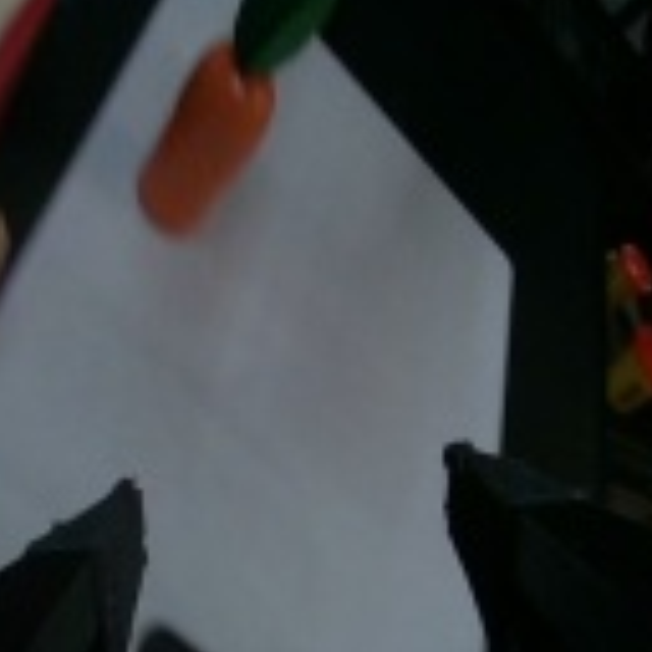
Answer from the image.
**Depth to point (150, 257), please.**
approximately 13.8 in

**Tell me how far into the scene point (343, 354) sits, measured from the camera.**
approximately 15.6 in

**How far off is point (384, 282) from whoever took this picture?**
approximately 17.1 in

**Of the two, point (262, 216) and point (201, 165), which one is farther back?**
point (262, 216)

